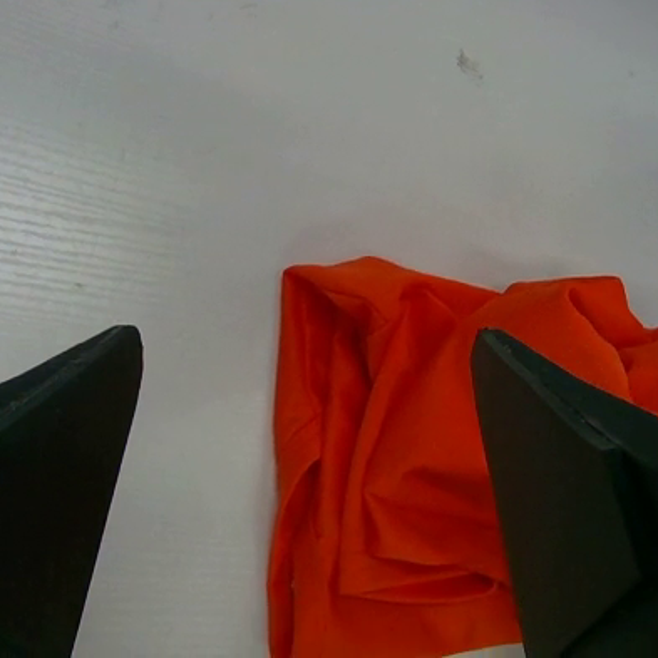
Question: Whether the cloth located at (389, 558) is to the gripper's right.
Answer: yes

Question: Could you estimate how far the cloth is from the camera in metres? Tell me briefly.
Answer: It's roughly 0.263 m from the lens.

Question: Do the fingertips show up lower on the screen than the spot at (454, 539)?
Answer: No.

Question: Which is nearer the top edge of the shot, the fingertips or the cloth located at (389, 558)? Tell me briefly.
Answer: The fingertips are nearer the top of the shot than the cloth located at (389, 558).

